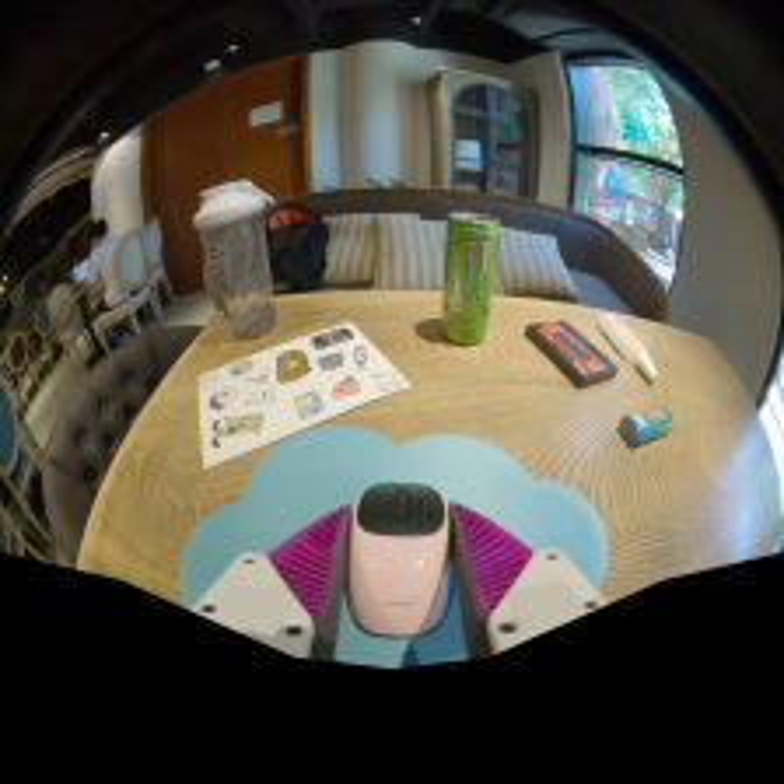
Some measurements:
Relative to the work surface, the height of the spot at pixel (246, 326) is 2 cm.
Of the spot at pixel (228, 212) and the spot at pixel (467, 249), the spot at pixel (467, 249) is lower.
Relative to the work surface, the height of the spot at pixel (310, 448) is 0 cm.
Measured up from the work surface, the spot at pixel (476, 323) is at 3 cm.
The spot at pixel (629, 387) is 0 cm above the work surface.
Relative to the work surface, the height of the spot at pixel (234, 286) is 8 cm.
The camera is 21 cm above the work surface.
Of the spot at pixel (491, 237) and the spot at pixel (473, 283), the spot at pixel (491, 237) is higher.
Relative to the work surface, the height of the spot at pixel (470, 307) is 5 cm.
